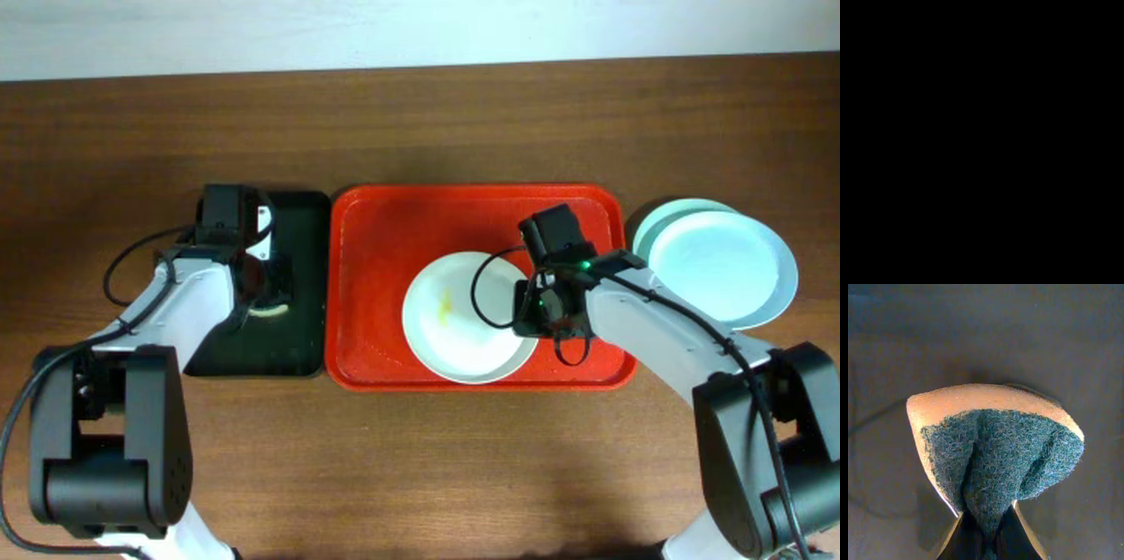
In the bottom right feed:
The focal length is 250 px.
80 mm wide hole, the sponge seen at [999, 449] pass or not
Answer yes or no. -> yes
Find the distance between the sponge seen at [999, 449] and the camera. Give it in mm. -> Around 78 mm.
